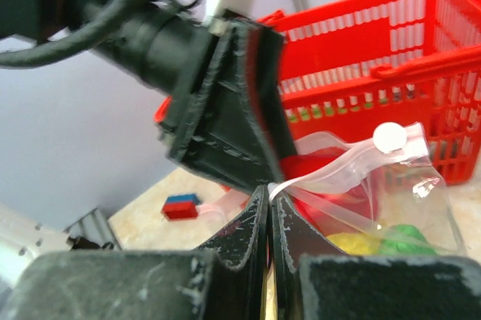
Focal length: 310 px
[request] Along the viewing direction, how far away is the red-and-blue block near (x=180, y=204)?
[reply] About 59.7 cm from the camera.
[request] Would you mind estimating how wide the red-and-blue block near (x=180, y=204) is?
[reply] Best guess: 6.7 cm.
